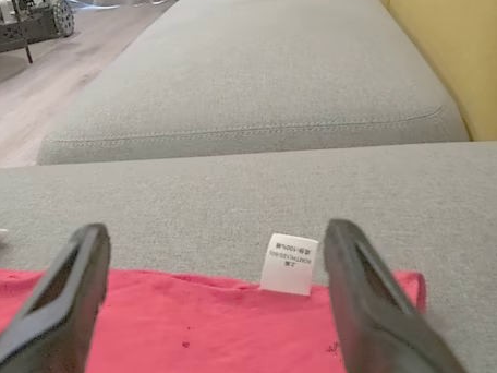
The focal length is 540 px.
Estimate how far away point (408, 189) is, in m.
0.377
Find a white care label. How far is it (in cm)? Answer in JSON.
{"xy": [287, 275], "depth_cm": 28.0}
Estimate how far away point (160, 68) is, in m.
0.819
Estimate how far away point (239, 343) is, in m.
0.266
